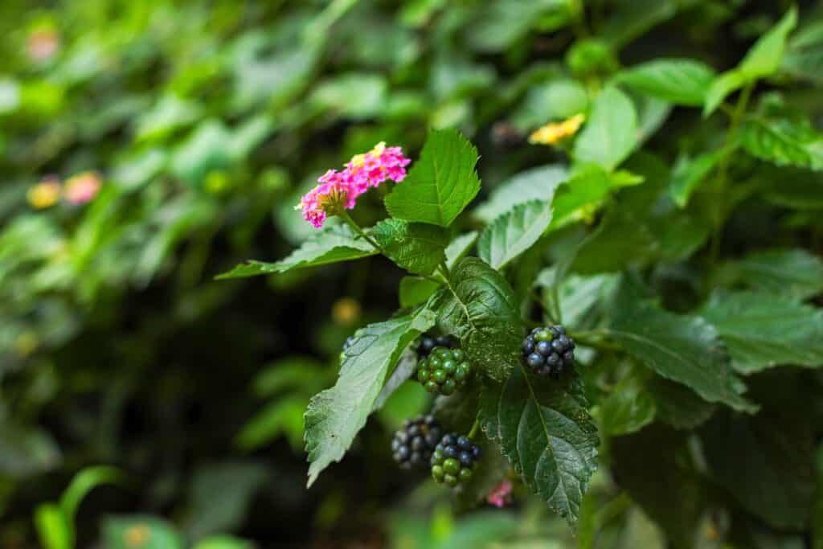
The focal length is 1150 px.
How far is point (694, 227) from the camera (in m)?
0.438
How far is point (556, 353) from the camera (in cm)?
32.2
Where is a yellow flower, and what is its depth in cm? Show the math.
Position in the image: (556, 131)
Edges: (528, 141), (585, 118)
Apparent size = sqrt((585 - 528)^2 + (141 - 118)^2) = 61 px
Real size: about 2.3 cm
Distance = focal length * real size / apparent size = 1150 * 2.3 / 61 = 43.4 cm
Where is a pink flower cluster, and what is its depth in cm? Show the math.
Position in the image: (352, 182)
Edges: (303, 212), (403, 152)
Apparent size = sqrt((403 - 303)^2 + (212 - 152)^2) = 117 px
Real size: about 3.4 cm
Distance = focal length * real size / apparent size = 1150 * 3.4 / 117 = 33.4 cm
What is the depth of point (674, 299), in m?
0.455
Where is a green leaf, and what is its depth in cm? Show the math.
Position in the image: (356, 387)
Edges: (309, 485), (422, 307)
Apparent size = sqrt((422 - 309)^2 + (485 - 307)^2) = 211 px
Real size: about 5.7 cm
Distance = focal length * real size / apparent size = 1150 * 5.7 / 211 = 31.1 cm
